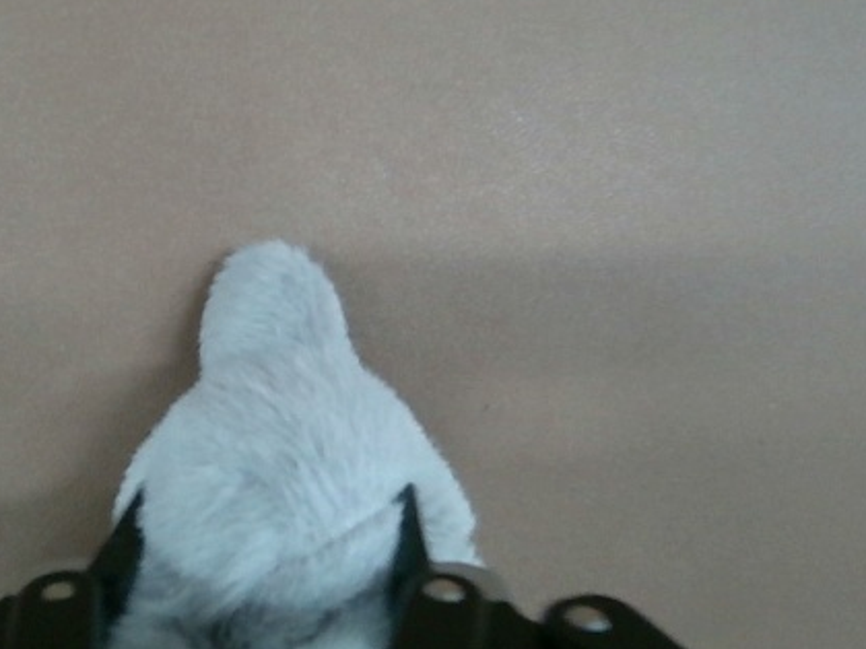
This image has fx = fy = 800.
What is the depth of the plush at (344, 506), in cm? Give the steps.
True span ≈ 6.5 cm
Edges: (122, 482), (473, 520)
Span in the image = sqrt((473 - 122)^2 + (520 - 482)^2) = 353 px
Depth = focal length * true span / span in the image = 800 * 6.5 / 353 = 14.7 cm
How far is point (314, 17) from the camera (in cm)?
18.6
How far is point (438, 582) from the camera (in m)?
0.12
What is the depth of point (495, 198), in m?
0.20
